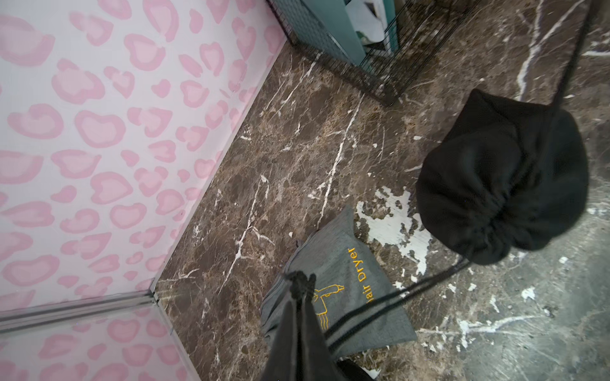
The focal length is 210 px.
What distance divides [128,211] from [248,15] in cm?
51.7

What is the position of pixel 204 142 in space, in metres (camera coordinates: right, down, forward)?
(-0.245, -0.118, 0.564)

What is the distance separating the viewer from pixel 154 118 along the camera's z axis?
0.459 m

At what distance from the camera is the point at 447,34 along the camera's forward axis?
37.2cm

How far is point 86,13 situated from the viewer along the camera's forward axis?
33.2 cm

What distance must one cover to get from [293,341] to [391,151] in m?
0.370

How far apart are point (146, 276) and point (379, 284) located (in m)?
0.640

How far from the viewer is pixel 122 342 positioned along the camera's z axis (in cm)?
51.5

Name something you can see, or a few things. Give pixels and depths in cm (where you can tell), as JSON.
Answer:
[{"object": "doubled cord", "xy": [429, 279]}, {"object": "drawstring knot", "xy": [299, 280]}, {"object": "grey pouch", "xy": [329, 243], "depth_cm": 32.2}, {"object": "black pouch", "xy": [501, 178]}]

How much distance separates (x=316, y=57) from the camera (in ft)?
1.640

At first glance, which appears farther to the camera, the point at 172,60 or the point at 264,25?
the point at 264,25

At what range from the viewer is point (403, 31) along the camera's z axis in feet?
1.327

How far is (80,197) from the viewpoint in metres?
0.427

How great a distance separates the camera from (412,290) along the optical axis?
1.064ft

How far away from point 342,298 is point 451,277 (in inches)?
6.22

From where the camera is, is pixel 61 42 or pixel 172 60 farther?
pixel 172 60

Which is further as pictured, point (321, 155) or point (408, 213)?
point (321, 155)

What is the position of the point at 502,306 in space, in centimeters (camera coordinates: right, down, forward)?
(26.6, 14.2, 27.7)
